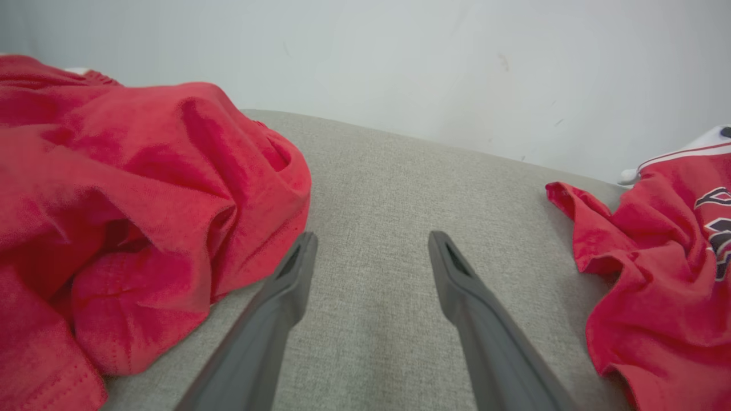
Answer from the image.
Query: Is point (396,366) out past 11cm from the camera?
Result: yes
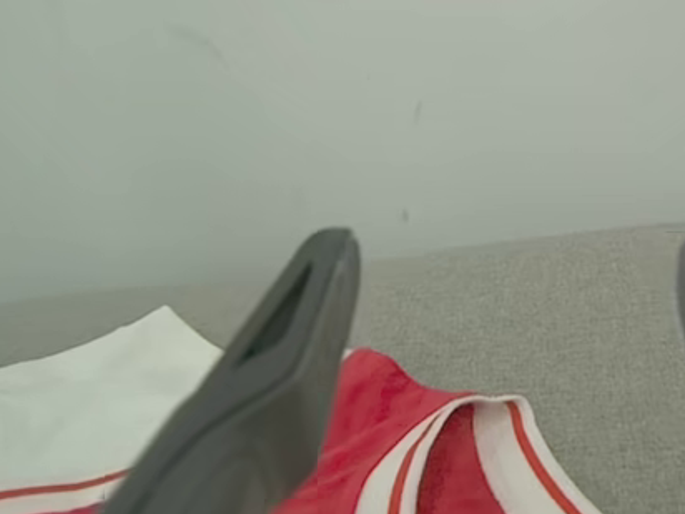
Query: Is point (464,138) out past 90cm from the camera?
Result: no
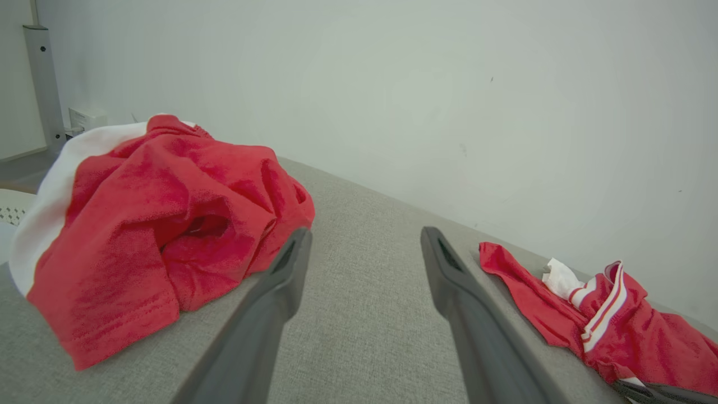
Query: Is point (249,316) out past 3.4cm from the camera?
Result: yes
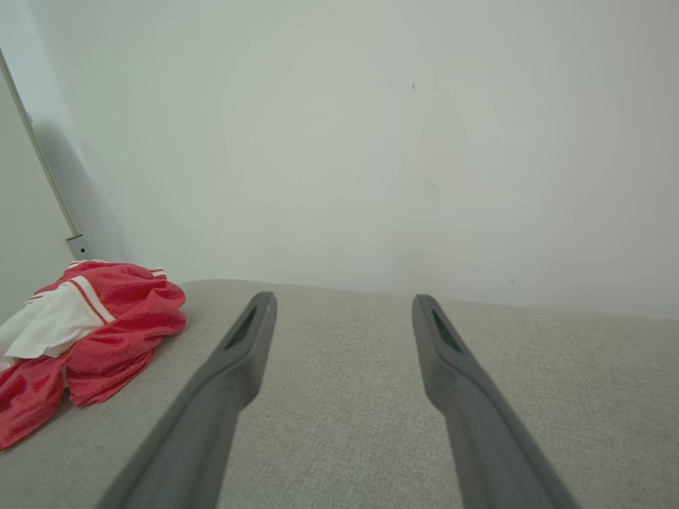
Query: Is point (293,269) out past 100cm from the camera?
Result: no
